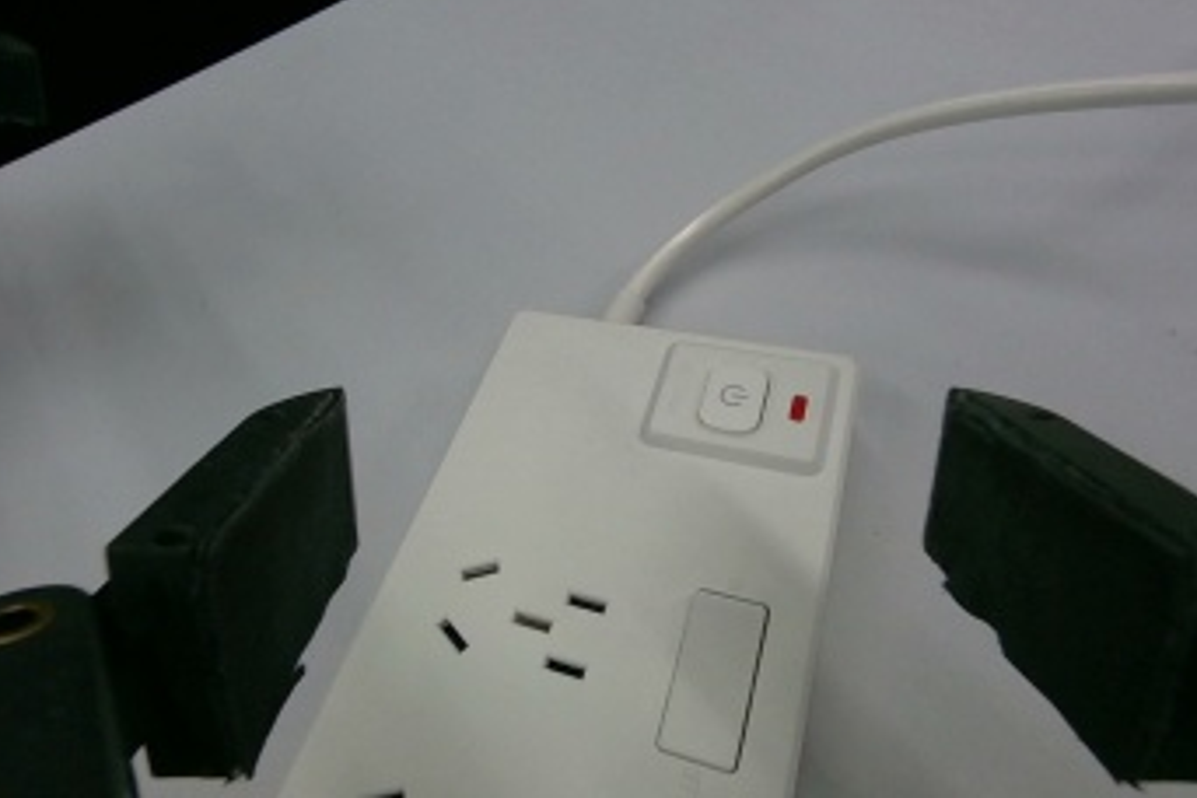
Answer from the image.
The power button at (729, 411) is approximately 1.3 cm in width.
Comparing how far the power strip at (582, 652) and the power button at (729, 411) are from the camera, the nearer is the power strip.
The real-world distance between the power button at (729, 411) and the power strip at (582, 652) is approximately 5.9 cm.
